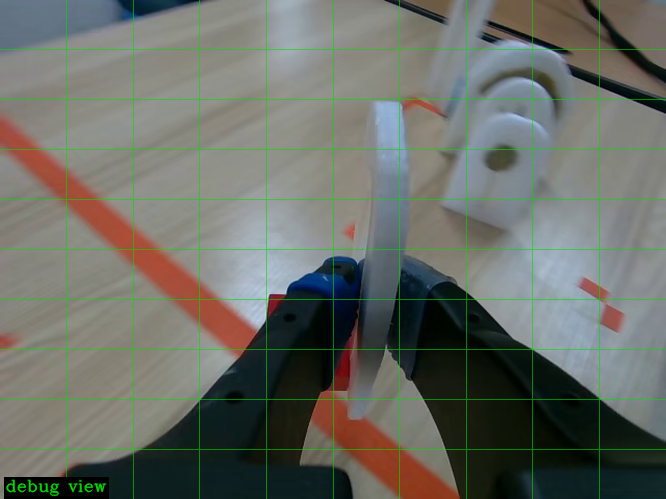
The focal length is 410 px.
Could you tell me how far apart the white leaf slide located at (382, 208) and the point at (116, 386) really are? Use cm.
Roughly 17.6 centimetres.

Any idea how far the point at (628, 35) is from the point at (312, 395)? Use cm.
About 79.5 centimetres apart.

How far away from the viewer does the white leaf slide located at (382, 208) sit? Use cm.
Somewhere near 10.9 centimetres.

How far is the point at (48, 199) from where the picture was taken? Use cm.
Estimated at 28.0 centimetres.

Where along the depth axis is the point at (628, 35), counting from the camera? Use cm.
Close to 63.6 centimetres.

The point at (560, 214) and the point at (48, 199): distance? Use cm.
That's roughly 39.1 centimetres.

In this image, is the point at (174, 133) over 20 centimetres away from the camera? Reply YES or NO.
YES

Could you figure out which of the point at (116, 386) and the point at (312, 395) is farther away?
Looks like the point at (116, 386).

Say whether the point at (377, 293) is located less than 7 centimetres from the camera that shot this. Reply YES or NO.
NO

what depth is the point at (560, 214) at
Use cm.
Estimated at 34.0 centimetres.

